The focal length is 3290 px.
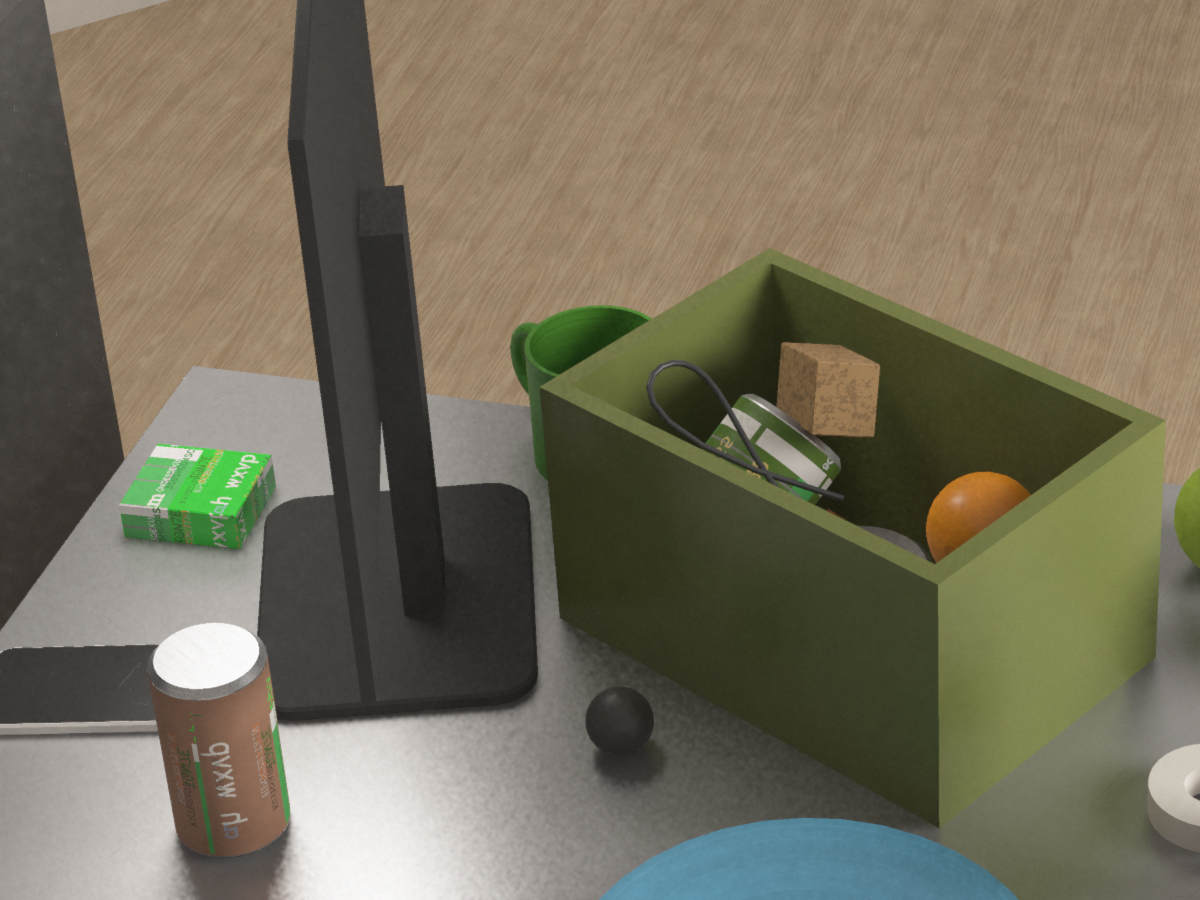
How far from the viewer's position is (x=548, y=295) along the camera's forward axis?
13.454ft

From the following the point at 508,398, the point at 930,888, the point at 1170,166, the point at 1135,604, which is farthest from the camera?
the point at 1170,166

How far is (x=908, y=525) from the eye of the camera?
2.037 meters

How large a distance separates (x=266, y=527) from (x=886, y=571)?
0.494 metres

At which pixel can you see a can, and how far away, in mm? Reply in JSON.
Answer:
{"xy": [219, 739], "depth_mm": 1799}

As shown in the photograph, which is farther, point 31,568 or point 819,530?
point 31,568

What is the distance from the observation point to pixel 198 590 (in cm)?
206.3

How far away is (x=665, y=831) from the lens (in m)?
1.848

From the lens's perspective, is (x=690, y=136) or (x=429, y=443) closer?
(x=429, y=443)

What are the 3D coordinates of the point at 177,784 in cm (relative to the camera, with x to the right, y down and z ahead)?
(-23.5, 18.6, 182.9)

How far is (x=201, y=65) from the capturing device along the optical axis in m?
4.669

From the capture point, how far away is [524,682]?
195.1 centimetres

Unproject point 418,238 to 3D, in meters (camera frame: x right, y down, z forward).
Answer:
(-0.233, -0.272, 4.235)

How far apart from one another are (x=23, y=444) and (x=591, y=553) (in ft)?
1.501

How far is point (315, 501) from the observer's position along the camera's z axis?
6.948 feet

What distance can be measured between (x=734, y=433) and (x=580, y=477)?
95 mm

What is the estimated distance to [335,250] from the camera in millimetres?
1690

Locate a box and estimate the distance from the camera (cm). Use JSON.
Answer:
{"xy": [828, 389], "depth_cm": 190.5}

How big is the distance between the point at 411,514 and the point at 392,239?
7.52 inches
